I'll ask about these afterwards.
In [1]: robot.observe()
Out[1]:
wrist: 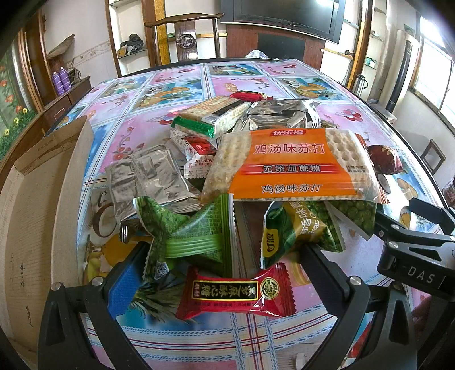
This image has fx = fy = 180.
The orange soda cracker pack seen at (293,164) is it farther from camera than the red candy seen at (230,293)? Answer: yes
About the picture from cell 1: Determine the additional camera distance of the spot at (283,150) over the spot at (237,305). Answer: 3.3 cm more distance.
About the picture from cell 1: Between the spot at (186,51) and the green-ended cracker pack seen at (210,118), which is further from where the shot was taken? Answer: The spot at (186,51) sits farther back.
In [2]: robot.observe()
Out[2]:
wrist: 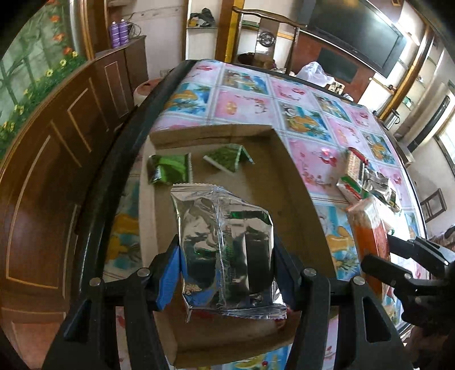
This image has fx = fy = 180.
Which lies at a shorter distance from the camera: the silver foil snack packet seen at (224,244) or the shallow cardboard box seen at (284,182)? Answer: the silver foil snack packet
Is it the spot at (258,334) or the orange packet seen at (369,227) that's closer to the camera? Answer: The orange packet seen at (369,227).
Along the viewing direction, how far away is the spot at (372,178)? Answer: Estimated at 28.3 cm.
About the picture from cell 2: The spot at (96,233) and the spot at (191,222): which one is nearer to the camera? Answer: Pretty sure it's the spot at (191,222).
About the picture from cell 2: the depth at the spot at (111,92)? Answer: Approximately 92.4 cm.
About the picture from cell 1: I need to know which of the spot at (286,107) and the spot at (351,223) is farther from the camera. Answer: The spot at (286,107).
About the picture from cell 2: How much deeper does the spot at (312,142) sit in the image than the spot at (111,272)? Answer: The gap is 16.6 cm.
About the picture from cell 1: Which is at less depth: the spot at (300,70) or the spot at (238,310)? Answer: Looks like the spot at (238,310).
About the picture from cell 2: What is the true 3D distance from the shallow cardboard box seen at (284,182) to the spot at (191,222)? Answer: Just about 19.2 cm.
